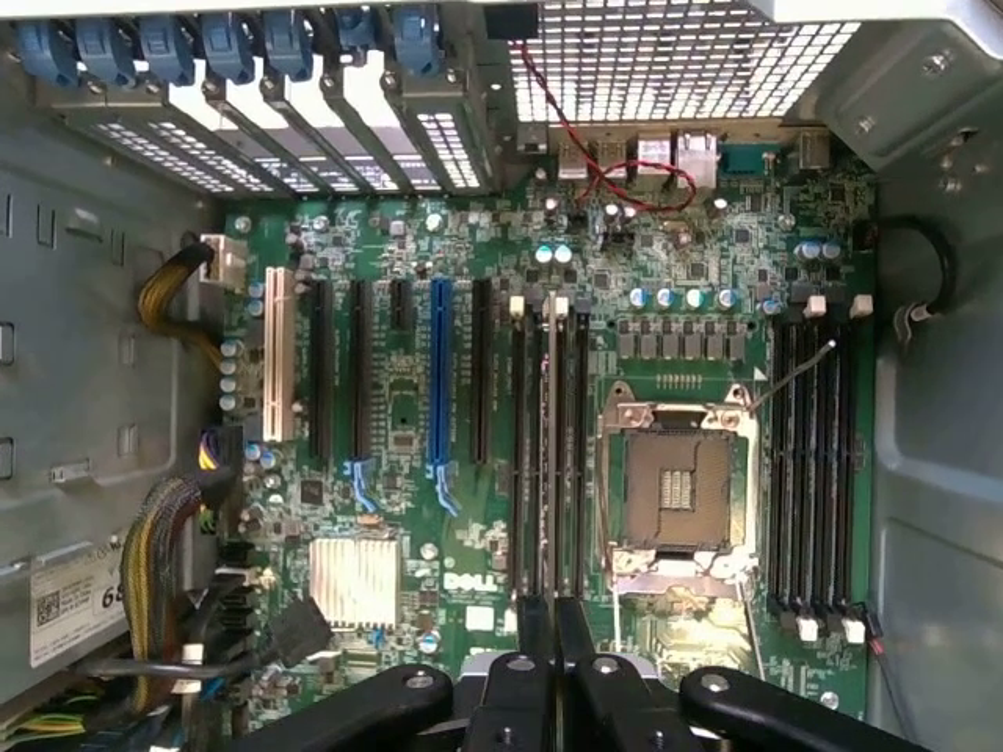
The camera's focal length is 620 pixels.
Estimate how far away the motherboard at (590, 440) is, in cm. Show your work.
Physical size: about 30.5 cm
Opposite edges: (244, 446), (870, 436)
Apparent size = sqrt((870 - 244)^2 + (446 - 436)^2) = 626 px
Depth = focal length * physical size / apparent size = 620 * 30.5 / 626 = 30.2 cm
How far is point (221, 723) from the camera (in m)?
0.316
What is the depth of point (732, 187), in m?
0.297
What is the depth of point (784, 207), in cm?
29.5
